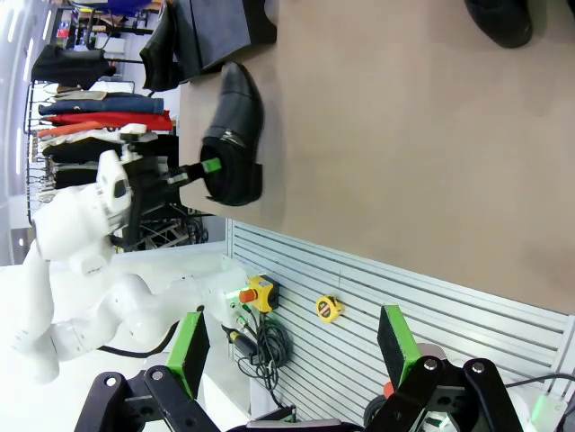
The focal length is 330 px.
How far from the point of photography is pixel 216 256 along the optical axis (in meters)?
2.251

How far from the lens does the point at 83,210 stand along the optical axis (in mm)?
434

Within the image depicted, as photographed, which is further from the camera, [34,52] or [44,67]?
[34,52]

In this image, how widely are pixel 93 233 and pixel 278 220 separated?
13.40 inches

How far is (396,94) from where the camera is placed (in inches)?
15.83

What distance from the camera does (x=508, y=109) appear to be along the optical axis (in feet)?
0.939

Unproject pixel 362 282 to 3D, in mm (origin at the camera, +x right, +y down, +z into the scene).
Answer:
(158, 123, 658)

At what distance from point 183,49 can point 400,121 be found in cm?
63.8

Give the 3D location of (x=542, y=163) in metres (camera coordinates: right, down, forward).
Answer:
(0.270, -0.063, 0.265)

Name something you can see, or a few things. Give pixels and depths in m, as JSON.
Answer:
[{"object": "stand", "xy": [216, 32], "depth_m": 0.629}]

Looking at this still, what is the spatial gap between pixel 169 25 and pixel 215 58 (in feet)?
0.777

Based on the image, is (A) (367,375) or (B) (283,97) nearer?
(B) (283,97)

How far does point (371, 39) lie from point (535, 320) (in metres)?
0.490

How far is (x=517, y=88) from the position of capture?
273mm

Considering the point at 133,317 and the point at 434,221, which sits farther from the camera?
the point at 133,317

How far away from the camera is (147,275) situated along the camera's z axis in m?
1.941

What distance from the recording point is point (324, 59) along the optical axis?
19.52 inches

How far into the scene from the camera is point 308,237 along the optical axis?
571 mm
